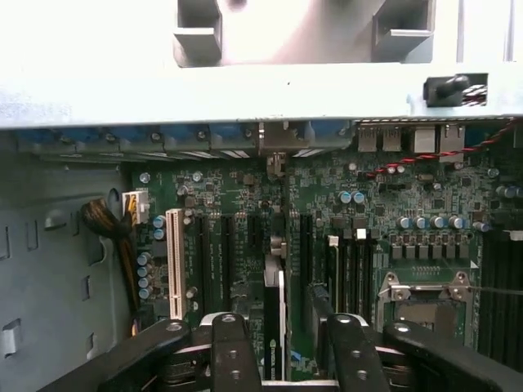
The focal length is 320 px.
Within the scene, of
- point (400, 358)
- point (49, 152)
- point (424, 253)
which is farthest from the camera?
point (424, 253)

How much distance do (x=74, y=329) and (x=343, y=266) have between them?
7.39 inches

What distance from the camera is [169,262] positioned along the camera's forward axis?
0.802 ft

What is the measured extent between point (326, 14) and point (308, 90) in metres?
0.197

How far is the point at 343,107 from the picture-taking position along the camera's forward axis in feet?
0.324

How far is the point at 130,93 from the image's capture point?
0.326 feet

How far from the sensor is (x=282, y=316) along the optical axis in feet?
0.605

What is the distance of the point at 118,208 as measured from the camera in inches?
9.49

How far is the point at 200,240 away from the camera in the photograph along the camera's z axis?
24.9 centimetres

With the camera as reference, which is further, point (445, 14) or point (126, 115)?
point (445, 14)

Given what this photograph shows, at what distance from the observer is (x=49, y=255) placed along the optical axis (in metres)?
0.167

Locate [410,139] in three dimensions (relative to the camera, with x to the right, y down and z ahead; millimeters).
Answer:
(107, -43, 228)

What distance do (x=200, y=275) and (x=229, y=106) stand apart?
18.3 cm

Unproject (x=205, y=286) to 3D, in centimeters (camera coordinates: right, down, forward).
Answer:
(-4.4, 6.9, 25.7)

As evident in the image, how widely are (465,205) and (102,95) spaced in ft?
0.855

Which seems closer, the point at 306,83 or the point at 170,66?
the point at 306,83

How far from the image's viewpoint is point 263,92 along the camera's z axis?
0.099m

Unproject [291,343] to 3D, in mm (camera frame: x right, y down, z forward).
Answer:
(25, 117, 260)

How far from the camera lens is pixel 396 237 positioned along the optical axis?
9.93 inches

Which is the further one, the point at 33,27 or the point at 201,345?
the point at 33,27

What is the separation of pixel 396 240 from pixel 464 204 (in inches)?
2.37

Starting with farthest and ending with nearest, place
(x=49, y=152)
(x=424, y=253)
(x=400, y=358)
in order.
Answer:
(x=424, y=253)
(x=49, y=152)
(x=400, y=358)

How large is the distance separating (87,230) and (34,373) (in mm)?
81
